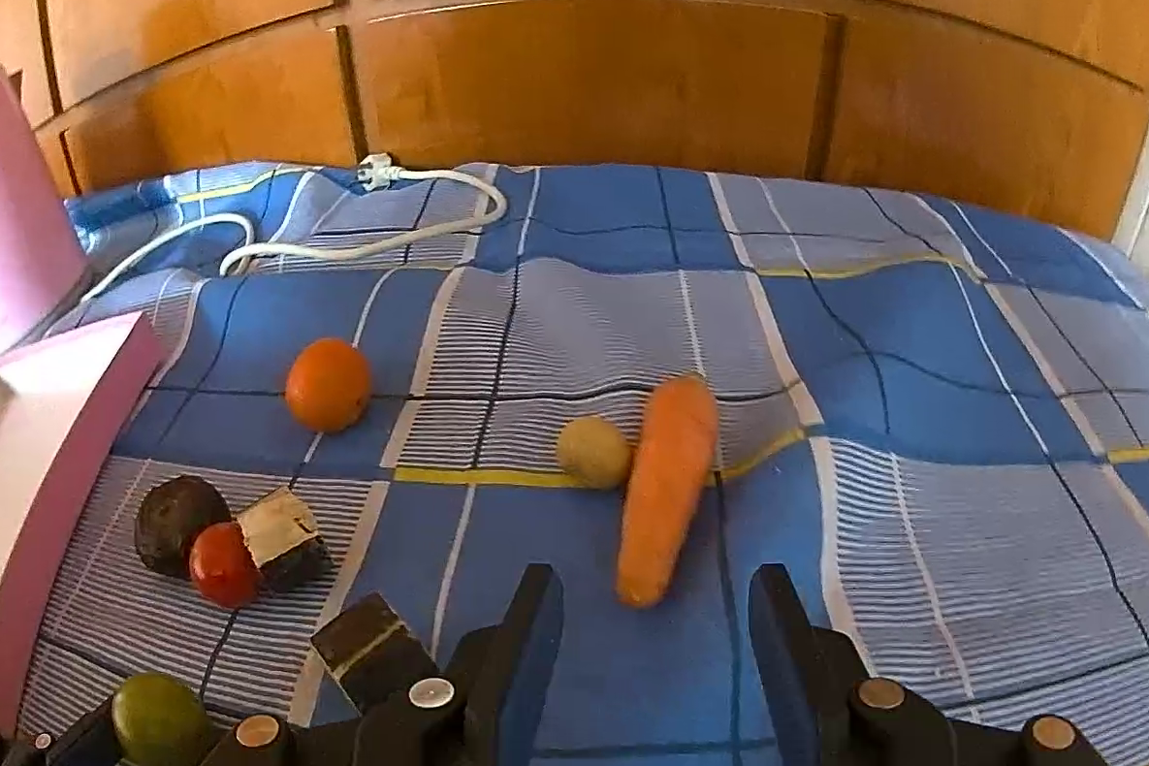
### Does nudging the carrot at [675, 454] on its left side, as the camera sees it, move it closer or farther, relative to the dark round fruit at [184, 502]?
farther

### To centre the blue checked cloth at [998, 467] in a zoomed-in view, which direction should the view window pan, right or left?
right

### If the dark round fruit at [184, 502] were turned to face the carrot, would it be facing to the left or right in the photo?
right

